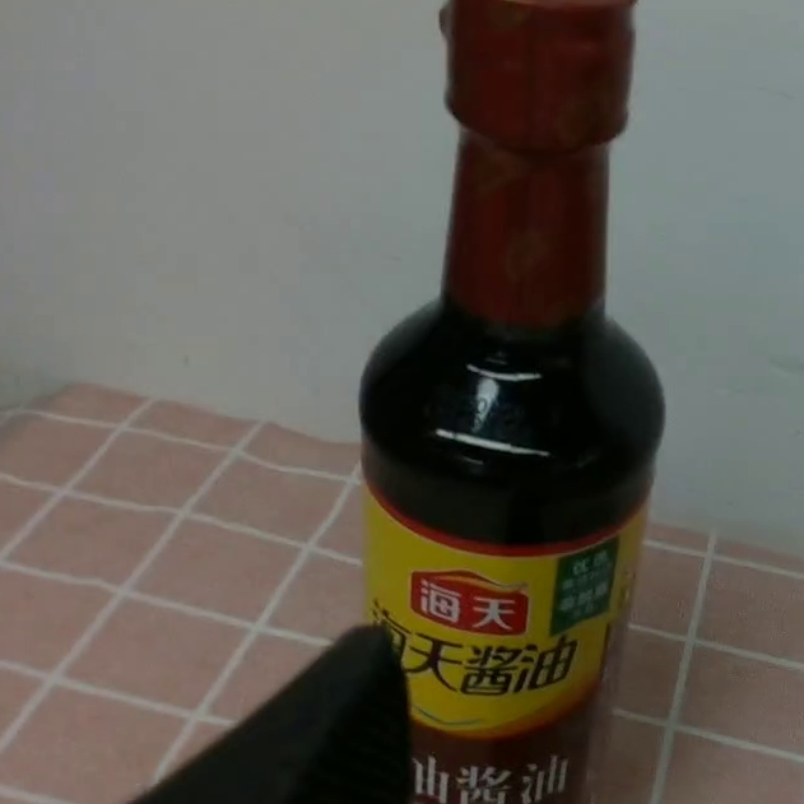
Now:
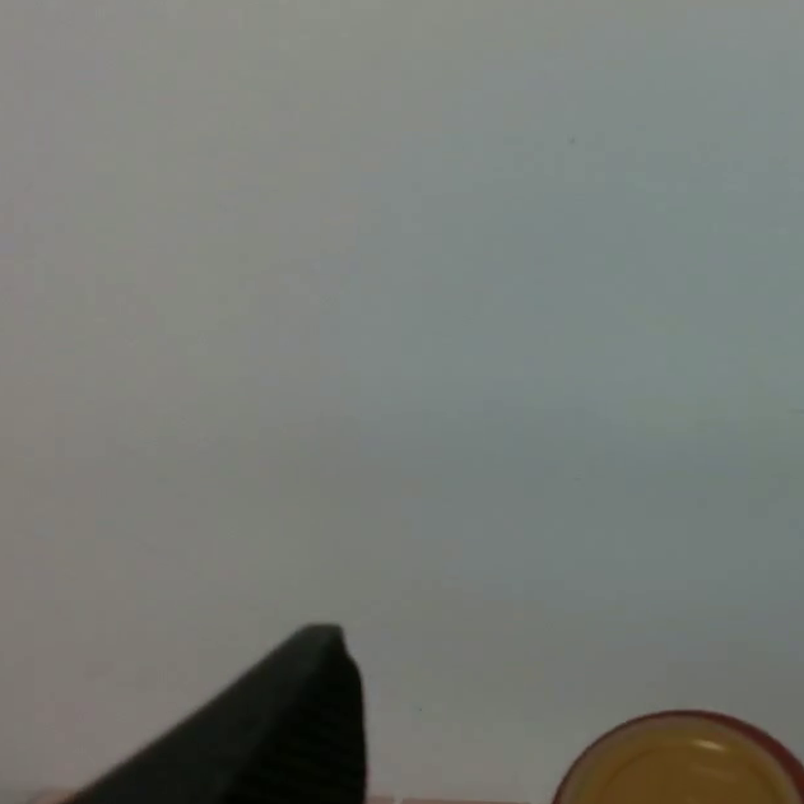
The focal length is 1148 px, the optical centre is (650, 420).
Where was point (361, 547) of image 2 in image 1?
[389, 167]
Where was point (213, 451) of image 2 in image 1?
[290, 44]
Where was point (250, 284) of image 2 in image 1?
out of view
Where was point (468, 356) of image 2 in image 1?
out of view
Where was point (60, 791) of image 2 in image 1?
[98, 383]
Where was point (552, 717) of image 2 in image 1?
hidden
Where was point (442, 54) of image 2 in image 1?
out of view
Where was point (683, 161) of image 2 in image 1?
out of view
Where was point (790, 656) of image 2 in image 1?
[724, 352]
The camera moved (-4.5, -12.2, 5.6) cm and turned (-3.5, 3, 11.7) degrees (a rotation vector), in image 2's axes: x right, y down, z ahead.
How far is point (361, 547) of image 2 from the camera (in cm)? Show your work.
Same point in image 1: (389, 167)
Lens distortion: small
Corrected for the turn = (389, 167) rotated by (3.5, -3, -11.7) degrees = (266, 155)
Shift in y = 155 - 547 = -392 px
Pixels from centre = 155 - 420 = -265 px
Depth = (focal length * move down - pixels from centre * move ahead) / shift = (1148 * (-12.2) - (-265) * 5.6) / (-392) = (-14005.6 - (-1484)) / (-392) = -12521.6 / (-392) = 31.9 cm
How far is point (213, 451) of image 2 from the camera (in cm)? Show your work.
Same point in image 1: (290, 44)
Lens distortion: small
Corrected for the turn = (290, 44) rotated by (3.5, -3, -11.7) degrees = (135, 48)
Shift in y = 48 - 451 = -403 px
Pixels from centre = 48 - 420 = -372 px
Depth = (focal length * move down - pixels from centre * move ahead) / shift = (1148 * (-12.2) - (-372) * 5.6) / (-403) = (-14005.6 - (-2083.2)) / (-403) = -11922.4 / (-403) = 29.6 cm
